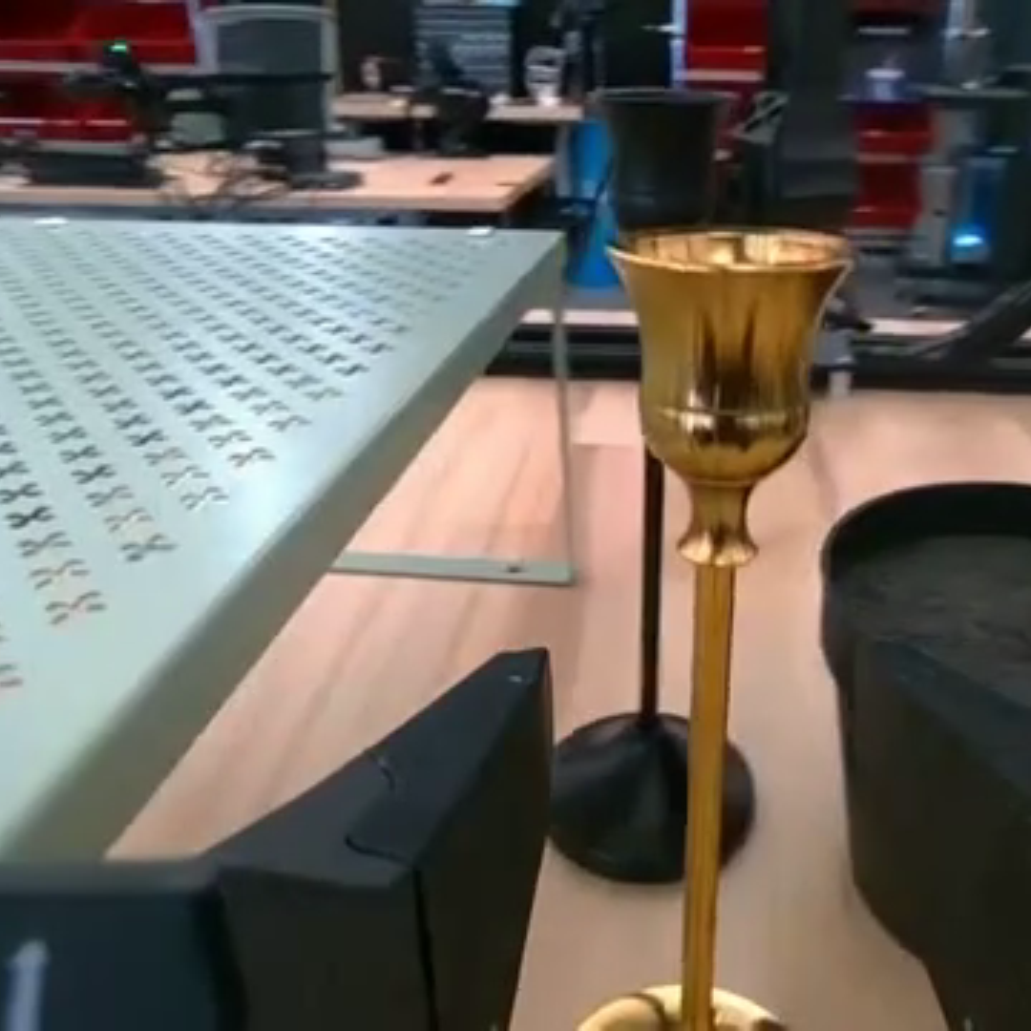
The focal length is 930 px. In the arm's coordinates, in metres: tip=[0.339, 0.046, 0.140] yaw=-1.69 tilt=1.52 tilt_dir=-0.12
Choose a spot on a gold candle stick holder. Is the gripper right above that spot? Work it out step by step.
Gold candle stick holder: pixel (728, 287)
Where the gripper would land: (712, 686)
Gap right in the image ≈ 0.001 m
Gap up in the image ≈ 0.017 m
Image right, in the arm's axes = (cos(yaw), sin(yaw)) = (cos(-1.69), sin(-1.69)) = (-0.119, -0.993)
Image up, in the arm's axes = (-sin(yaw), cos(yaw)) = (0.993, -0.119)
Move = gap right * image right + gap up * image up = 0.001 * (-0.119, -0.993) + 0.017 * (0.993, -0.119) = (0.017, -0.003) m
Goal = tip + move = (0.339, 0.046) + (0.017, -0.003) = (0.356, 0.043) m
Distance to move = sqrt(0.017^2 + (-0.003)^2) = 0.017 m
Lined up (within 0.02 m)? 0.017 < 0.02, so yes
